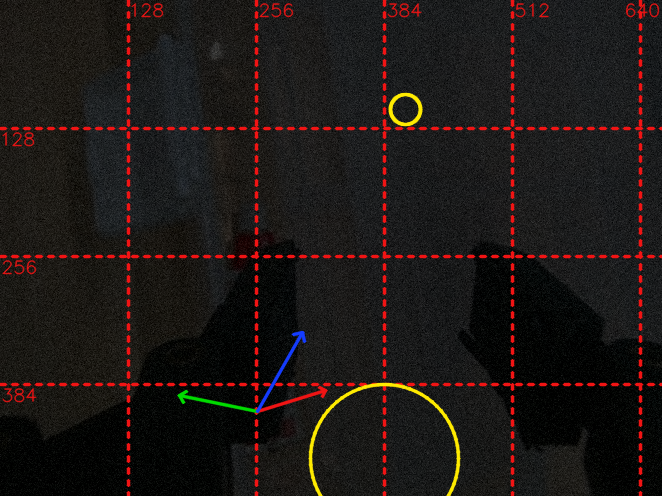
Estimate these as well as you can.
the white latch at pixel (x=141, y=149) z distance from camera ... 172 mm
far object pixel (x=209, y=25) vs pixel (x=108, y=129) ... pixel (x=209, y=25)
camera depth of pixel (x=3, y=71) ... 223 mm
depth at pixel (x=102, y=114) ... 181 mm
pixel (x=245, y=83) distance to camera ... 271 mm
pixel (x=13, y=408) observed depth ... 202 mm
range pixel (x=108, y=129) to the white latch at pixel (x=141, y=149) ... 21 mm
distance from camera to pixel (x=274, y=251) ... 104 mm
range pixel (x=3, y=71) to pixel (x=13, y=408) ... 160 mm
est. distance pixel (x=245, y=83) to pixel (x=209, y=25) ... 39 mm
